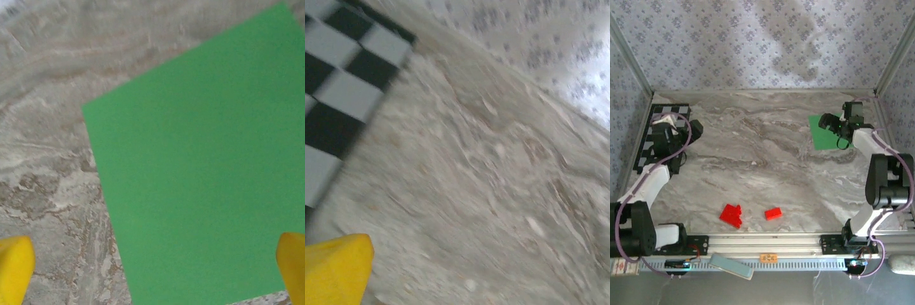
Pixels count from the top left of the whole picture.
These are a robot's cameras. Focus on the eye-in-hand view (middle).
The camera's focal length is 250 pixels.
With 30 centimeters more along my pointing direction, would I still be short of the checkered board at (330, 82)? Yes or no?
No
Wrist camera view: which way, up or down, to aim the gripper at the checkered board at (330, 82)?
up
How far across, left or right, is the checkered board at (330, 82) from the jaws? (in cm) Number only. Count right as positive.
-14.3
